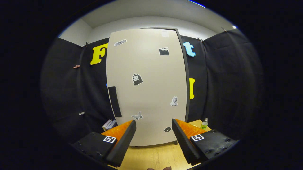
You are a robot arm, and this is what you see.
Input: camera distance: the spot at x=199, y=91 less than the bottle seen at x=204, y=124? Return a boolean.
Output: False
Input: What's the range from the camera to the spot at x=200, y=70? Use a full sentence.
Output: The distance from the camera to the spot at x=200, y=70 is 53.7 cm.
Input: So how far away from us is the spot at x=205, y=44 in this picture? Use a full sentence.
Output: Measured from the camera, the spot at x=205, y=44 is 48.3 cm away.
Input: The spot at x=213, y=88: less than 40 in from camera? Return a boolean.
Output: True
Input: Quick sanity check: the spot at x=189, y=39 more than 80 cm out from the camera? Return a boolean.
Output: False
